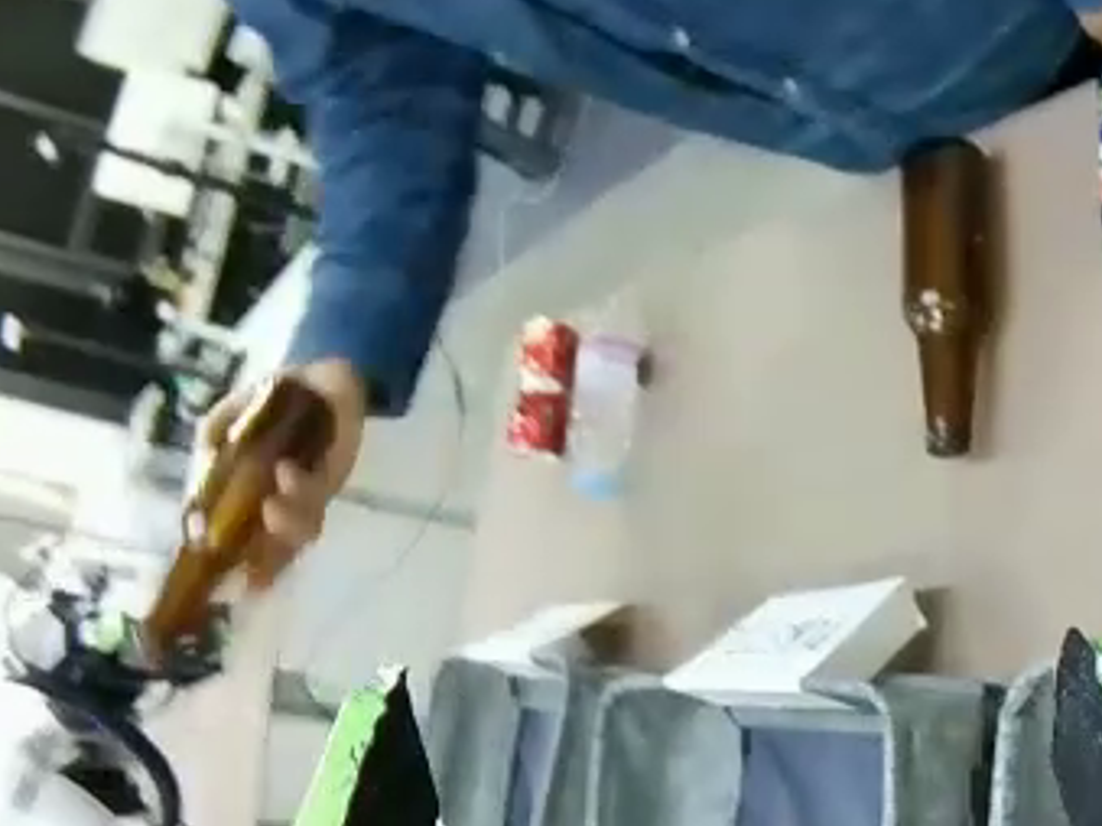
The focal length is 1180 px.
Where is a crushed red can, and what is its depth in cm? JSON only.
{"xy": [547, 343], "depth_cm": 110.6}
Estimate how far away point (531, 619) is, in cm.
101.6
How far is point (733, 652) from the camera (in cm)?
68.8
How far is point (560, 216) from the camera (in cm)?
343.8
